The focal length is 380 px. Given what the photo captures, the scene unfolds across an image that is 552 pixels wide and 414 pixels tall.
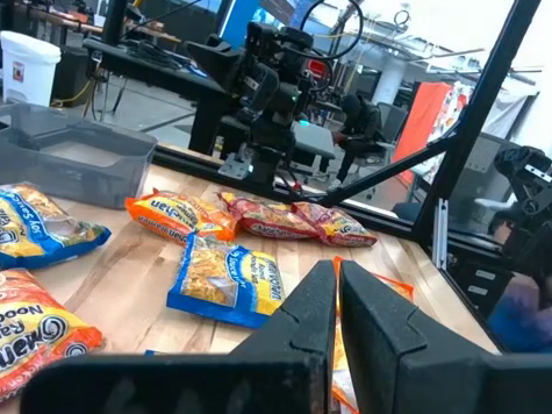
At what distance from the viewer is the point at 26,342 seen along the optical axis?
0.260 m

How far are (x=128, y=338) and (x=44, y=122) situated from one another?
1.520ft

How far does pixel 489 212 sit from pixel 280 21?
1.615 meters

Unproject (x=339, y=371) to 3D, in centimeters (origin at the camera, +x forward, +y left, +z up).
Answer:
(31.0, -5.4, -13.8)

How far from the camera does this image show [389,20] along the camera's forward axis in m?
3.955

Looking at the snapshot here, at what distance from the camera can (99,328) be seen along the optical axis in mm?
325

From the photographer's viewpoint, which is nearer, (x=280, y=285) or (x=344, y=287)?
(x=344, y=287)

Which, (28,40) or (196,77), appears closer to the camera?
(196,77)

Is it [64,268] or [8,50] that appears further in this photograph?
[8,50]

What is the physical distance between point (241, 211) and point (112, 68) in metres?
0.812

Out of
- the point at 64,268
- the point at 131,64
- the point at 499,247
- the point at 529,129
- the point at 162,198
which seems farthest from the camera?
the point at 529,129

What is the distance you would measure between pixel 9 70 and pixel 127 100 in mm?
1365

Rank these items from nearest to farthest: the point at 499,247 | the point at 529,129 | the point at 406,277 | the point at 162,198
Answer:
the point at 162,198
the point at 406,277
the point at 499,247
the point at 529,129

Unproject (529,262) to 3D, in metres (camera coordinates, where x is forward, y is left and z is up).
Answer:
(0.802, -0.571, -0.124)

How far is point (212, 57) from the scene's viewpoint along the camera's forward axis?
0.539 m

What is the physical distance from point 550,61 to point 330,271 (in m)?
4.253

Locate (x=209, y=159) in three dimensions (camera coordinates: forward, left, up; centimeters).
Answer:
(85.0, 14.5, 10.4)

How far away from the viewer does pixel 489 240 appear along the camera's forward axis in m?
0.887

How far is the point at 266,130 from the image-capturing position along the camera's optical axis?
0.712 meters

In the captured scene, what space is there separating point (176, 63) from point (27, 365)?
42.20 inches

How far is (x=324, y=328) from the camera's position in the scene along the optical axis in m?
0.065

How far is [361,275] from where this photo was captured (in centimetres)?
9.2

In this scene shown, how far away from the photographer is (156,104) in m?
5.037
